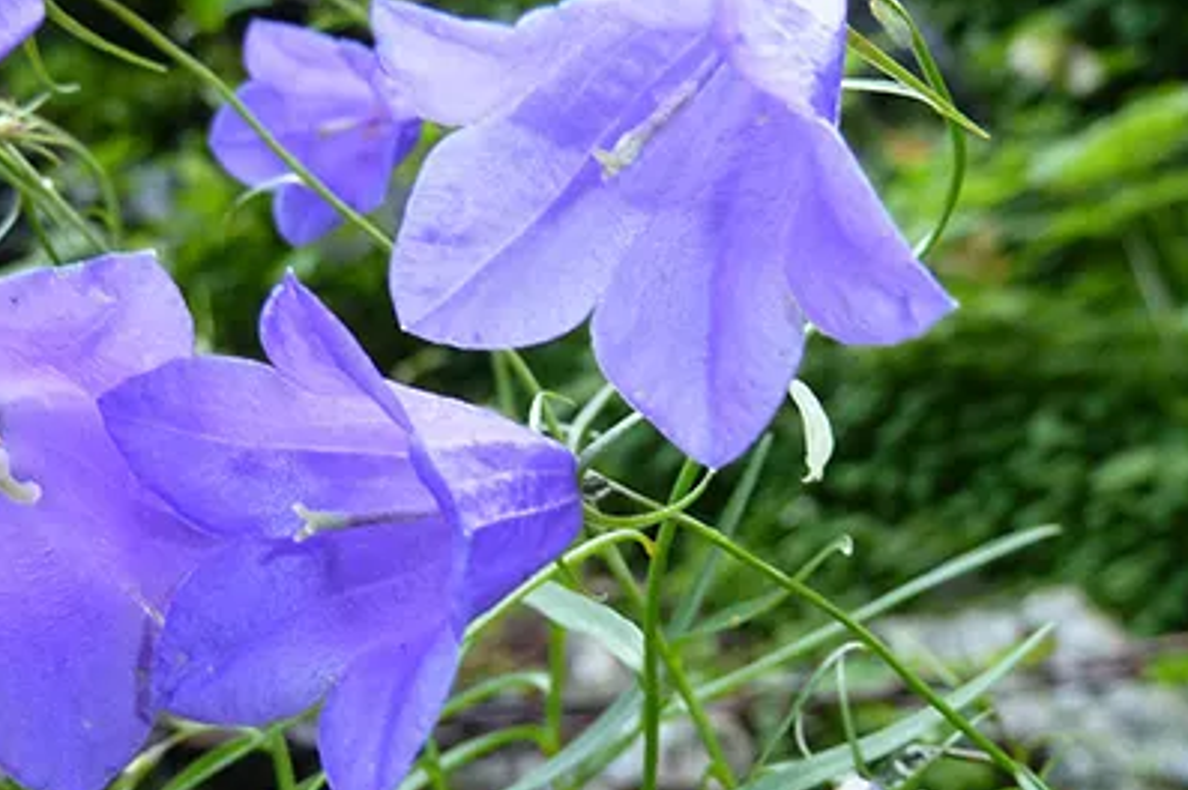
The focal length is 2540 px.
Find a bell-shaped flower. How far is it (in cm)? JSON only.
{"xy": [656, 181], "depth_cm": 13.0}
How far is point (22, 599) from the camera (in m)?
0.130
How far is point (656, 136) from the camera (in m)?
0.130
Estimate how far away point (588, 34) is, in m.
0.130
